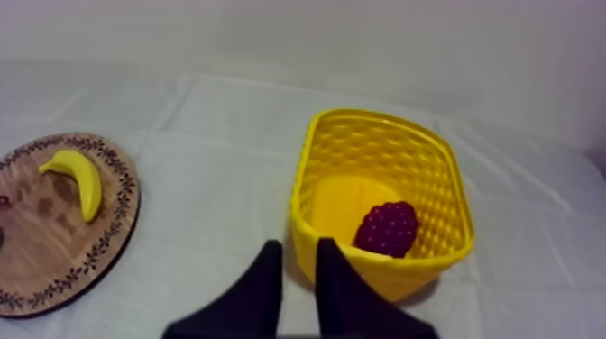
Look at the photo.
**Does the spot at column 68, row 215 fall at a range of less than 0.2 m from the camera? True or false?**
false

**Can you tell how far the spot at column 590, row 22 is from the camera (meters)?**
approximately 0.500 m

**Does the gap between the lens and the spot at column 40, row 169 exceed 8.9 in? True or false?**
true

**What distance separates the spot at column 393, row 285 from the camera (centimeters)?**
approximately 30.3 cm

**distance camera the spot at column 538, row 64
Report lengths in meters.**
approximately 0.573 m

